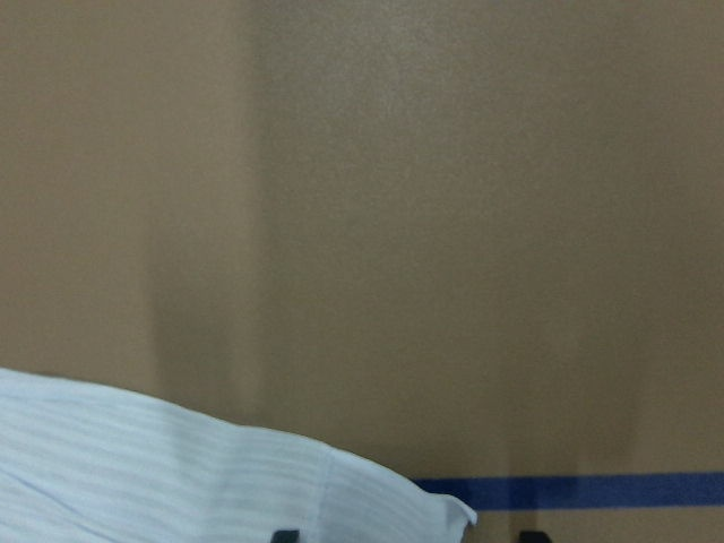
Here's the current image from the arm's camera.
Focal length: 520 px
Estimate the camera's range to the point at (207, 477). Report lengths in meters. 0.157 m
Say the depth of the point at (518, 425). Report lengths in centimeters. 15.3 cm
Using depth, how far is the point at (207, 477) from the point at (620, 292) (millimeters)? 133 mm
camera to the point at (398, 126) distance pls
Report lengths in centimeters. 15.2 cm
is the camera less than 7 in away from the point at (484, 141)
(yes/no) Yes
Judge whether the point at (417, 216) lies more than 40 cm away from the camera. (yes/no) No
